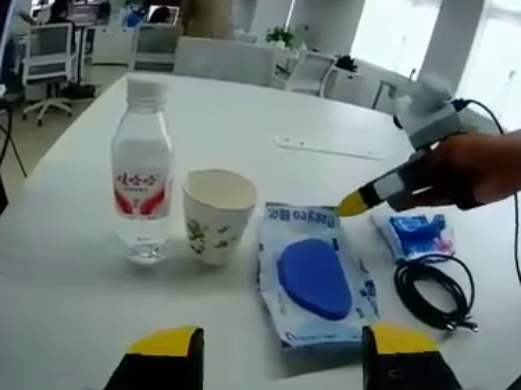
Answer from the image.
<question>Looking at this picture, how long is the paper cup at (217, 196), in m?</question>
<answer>Approximately 0.095 m.</answer>
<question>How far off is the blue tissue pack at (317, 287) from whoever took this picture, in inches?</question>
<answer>Its depth is about 11.4 in.</answer>
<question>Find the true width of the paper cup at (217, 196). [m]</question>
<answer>roughly 0.060 m</answer>
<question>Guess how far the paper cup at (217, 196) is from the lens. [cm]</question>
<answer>28.8 cm from the camera.</answer>
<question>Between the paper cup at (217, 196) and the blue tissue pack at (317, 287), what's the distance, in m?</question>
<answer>About 0.137 m, straight-line.</answer>
